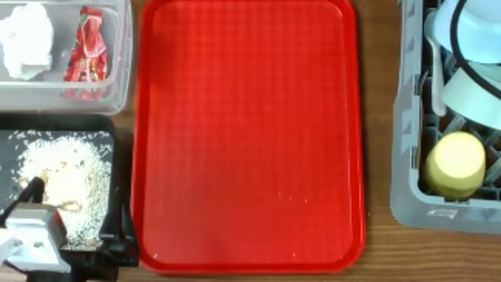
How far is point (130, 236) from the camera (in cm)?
73.4
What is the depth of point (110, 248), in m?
0.700
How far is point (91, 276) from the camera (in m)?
0.717
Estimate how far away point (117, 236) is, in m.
0.681
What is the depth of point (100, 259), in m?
0.686
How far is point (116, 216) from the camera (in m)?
0.699
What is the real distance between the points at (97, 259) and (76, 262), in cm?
2.0
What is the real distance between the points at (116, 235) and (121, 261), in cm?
5.6
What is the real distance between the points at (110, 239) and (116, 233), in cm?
0.8
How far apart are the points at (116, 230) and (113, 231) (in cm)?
0.3
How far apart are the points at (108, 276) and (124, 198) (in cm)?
8.2
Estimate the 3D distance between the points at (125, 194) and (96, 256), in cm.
8.2
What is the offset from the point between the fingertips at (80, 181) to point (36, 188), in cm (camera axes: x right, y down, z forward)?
-4.9, 0.8, 0.3
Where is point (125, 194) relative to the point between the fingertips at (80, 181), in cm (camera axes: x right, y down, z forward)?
5.0, 1.4, -1.4
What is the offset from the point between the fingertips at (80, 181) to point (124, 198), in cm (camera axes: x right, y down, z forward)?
5.0, 1.7, -2.1
